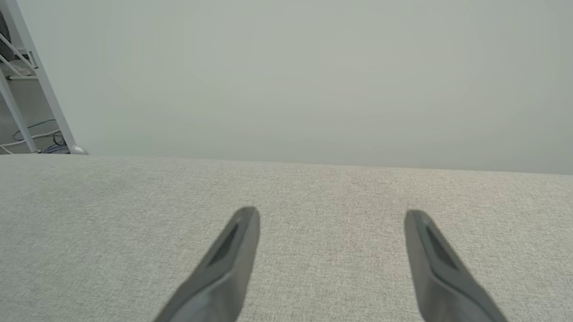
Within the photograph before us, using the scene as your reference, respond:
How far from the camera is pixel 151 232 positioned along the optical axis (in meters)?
0.357

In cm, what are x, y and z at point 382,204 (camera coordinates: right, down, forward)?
(10.1, 4.6, 37.3)

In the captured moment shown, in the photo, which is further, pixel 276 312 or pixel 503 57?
pixel 503 57

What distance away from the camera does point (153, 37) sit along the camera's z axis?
69.4cm

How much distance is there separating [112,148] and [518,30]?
83.4cm

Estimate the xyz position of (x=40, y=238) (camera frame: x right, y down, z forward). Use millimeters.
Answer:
(-240, 76, 366)

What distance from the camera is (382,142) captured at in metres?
0.670

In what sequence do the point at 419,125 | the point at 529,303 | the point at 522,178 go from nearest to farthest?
the point at 529,303 < the point at 522,178 < the point at 419,125

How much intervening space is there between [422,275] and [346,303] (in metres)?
0.195

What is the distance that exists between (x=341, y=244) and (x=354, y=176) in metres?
0.137

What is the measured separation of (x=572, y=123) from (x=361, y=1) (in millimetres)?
405

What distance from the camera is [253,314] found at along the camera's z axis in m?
0.261

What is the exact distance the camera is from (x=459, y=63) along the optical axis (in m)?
0.571

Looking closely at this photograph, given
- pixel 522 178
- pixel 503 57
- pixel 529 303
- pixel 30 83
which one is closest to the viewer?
pixel 529 303

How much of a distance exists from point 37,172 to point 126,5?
34.0 cm

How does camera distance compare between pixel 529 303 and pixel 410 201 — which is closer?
pixel 529 303

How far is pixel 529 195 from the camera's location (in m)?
0.375

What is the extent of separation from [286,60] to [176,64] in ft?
0.711

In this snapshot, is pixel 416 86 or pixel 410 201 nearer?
pixel 410 201

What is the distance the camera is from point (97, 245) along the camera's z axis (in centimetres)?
34.6

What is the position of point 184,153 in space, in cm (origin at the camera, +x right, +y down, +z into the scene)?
(-22.1, -1.6, 81.2)

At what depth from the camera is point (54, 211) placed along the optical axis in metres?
0.405

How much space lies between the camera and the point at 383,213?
35.7cm
